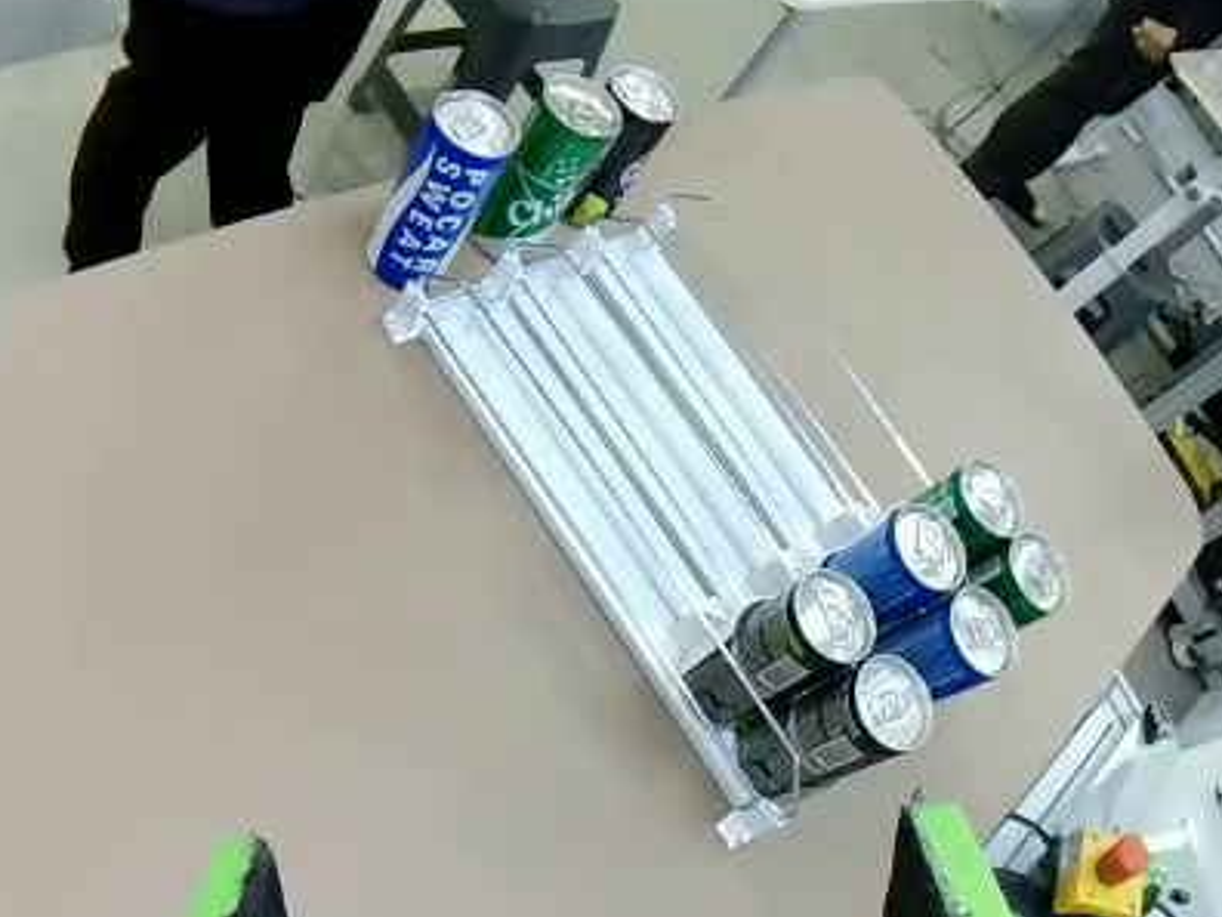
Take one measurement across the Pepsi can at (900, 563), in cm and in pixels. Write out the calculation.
Actual size ≈ 5.2 cm
Edge pixels: (874, 528), (932, 604)
Apparent size = √((932 - 874)² + (604 - 528)²) = 96 px
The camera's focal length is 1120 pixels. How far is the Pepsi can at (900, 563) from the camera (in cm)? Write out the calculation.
Depth = focal length · actual size / apparent size = 1120 · 5.2 / 96 = 60.7 cm
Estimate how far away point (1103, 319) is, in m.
2.305
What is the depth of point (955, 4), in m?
3.308
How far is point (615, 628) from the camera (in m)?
0.649
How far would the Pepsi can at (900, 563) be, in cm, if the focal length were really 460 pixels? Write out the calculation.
Depth = focal length · actual size / apparent size = 460 · 5.2 / 96 = 24.9 cm
